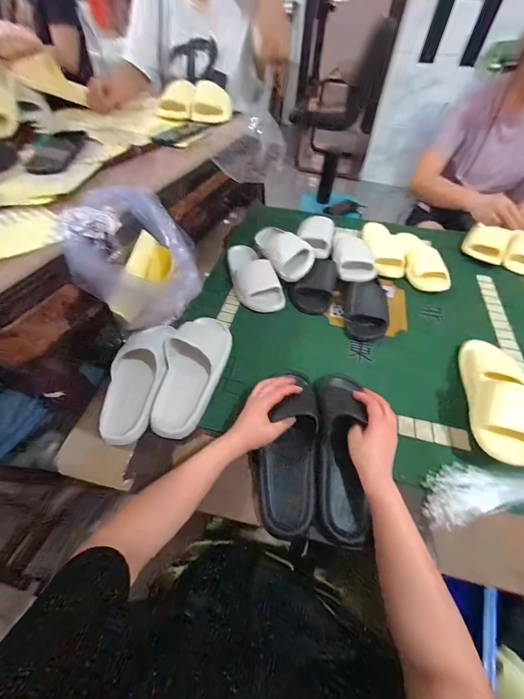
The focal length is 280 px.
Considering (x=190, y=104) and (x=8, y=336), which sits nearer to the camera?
(x=8, y=336)

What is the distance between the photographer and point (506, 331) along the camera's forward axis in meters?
0.65

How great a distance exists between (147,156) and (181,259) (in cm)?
27.2

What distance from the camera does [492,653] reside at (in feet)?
1.37

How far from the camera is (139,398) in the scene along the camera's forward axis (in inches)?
20.30

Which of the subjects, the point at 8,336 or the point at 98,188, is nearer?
the point at 8,336

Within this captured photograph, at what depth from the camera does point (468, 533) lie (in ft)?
1.51

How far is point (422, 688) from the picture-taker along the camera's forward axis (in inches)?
11.69

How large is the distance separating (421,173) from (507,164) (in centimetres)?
29.2

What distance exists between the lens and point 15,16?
121.1cm

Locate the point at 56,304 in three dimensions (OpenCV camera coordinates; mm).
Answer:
(-326, -71, 436)

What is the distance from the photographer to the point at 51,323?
44.0 cm

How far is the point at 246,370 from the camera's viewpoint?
595mm

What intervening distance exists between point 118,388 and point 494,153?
1.41 meters

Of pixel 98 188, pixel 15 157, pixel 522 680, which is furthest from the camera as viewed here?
pixel 522 680

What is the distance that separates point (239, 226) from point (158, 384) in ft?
2.52

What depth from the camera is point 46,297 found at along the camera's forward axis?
420mm

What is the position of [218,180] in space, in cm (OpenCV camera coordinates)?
(-11.5, -44.6, 72.7)

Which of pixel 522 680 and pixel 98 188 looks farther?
pixel 522 680

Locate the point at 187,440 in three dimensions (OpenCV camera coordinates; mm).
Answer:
(-135, 165, 499)

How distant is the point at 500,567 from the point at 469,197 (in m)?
1.01

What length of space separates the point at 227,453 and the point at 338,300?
0.48 metres

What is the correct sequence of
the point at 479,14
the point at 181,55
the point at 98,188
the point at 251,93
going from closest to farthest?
the point at 98,188
the point at 181,55
the point at 251,93
the point at 479,14
